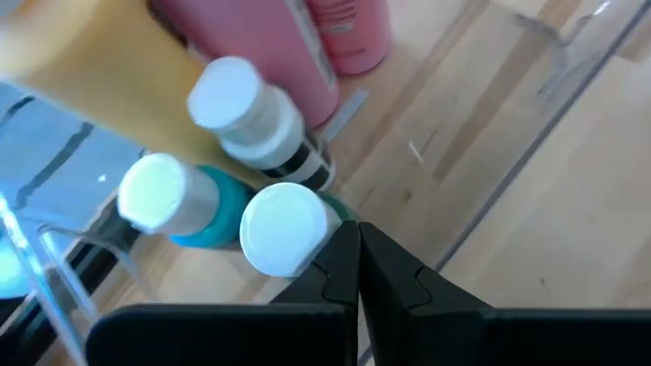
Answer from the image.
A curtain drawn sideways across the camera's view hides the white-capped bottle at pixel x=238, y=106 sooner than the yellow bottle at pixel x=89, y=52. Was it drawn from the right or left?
right
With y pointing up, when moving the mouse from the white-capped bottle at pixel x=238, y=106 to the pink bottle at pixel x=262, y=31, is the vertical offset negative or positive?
positive
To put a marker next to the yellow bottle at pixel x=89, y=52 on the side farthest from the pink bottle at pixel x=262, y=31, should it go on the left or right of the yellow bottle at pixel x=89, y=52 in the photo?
left
